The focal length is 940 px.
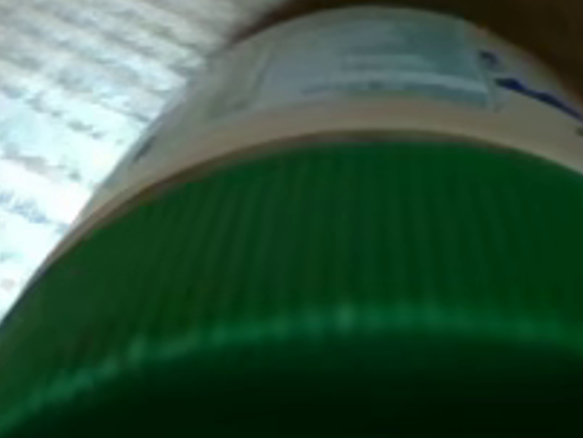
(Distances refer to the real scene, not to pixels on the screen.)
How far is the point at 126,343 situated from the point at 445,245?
1.9cm

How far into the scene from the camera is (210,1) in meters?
0.123

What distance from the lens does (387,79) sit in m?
0.082

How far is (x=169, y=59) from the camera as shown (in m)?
0.126

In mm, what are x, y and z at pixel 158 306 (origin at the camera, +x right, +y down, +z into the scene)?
(-7, 5, 53)

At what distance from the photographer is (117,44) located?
12.7 cm

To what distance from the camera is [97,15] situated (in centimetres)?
12.6

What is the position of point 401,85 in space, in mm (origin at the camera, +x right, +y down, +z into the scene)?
(9, -11, 79)

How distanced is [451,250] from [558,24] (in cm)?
7.4

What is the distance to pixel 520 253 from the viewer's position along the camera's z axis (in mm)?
55

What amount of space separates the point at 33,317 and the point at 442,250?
26 mm

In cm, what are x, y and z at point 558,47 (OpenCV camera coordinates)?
(3.4, -2.2, 11.9)

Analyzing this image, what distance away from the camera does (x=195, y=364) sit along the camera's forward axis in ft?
0.160

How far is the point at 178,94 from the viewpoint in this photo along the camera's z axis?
12.3 cm

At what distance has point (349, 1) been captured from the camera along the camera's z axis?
121 millimetres
